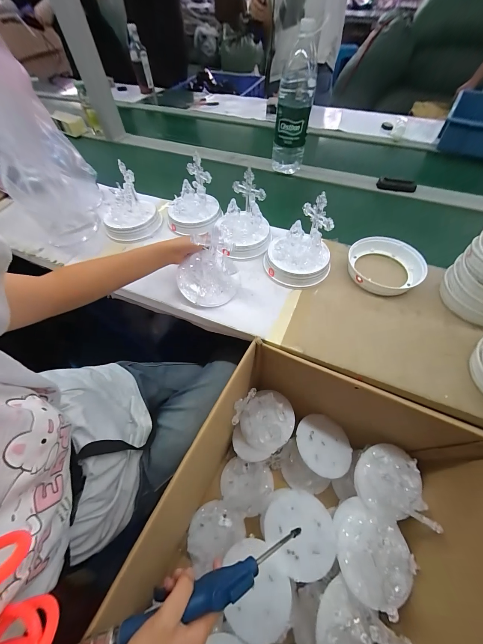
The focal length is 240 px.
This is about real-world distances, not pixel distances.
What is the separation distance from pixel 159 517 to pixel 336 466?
1.315ft

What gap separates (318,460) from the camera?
517mm

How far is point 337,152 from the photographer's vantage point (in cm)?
96.4

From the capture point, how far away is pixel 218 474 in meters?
0.613

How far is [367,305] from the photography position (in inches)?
19.86

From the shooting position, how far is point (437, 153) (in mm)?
895

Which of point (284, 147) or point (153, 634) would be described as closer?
point (153, 634)

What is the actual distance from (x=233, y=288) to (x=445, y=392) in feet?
1.381

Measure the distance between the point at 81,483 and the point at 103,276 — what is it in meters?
0.331

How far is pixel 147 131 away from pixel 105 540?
1.678 meters

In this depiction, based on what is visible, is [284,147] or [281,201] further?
[281,201]

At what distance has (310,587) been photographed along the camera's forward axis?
1.564ft

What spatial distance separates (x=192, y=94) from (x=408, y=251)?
1663 millimetres

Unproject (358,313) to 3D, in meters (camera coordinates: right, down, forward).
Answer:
(0.242, -0.018, 0.496)

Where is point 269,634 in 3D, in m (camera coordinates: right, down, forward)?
(0.046, 0.510, 0.392)

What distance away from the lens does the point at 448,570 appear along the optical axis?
0.374 metres

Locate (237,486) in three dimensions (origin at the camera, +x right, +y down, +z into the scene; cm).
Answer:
(-0.9, 41.0, 59.9)

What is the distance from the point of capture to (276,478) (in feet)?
2.013

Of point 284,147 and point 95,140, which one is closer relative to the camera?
point 284,147

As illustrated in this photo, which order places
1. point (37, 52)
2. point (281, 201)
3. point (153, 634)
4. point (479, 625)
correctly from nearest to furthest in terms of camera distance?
point (153, 634), point (479, 625), point (281, 201), point (37, 52)

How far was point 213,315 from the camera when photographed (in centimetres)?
49.9

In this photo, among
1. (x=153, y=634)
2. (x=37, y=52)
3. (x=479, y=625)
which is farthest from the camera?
(x=37, y=52)

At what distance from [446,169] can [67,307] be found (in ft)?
4.328
